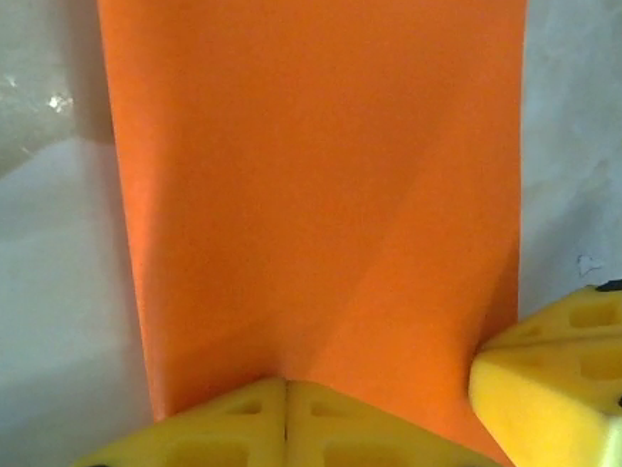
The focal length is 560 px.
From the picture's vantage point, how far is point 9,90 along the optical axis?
59mm

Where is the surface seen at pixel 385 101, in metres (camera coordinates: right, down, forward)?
(0.013, -0.023, 0.097)

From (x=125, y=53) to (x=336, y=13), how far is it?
0.117 ft

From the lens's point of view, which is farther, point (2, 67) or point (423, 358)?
point (423, 358)

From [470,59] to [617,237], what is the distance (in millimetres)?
101

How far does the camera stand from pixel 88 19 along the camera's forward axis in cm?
6.3

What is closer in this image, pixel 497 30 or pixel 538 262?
pixel 497 30

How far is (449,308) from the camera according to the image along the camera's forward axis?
0.125m

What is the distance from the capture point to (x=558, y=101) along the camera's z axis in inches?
5.42

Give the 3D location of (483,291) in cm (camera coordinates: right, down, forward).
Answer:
(4.0, 1.3, 13.2)

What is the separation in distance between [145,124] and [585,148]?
12.6 centimetres

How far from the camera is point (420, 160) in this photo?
107 mm

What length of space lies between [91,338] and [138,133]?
27mm

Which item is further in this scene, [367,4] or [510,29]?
[510,29]

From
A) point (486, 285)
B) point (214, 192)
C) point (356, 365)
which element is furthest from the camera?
point (486, 285)

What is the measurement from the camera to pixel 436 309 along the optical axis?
0.121m

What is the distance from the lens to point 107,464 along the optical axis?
0.065 m

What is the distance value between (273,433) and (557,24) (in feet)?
0.368

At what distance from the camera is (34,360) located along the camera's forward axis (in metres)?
0.068

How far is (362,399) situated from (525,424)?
0.035 m

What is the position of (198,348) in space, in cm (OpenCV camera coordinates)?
(-1.6, 1.7, 8.1)

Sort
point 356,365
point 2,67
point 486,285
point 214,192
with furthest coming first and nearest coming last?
point 486,285 > point 356,365 > point 214,192 > point 2,67

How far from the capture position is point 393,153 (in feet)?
0.332
